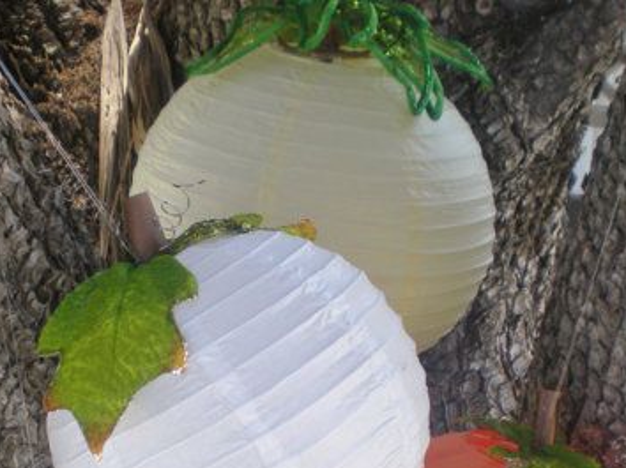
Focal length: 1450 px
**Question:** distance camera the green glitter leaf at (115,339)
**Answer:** Around 0.893 meters.

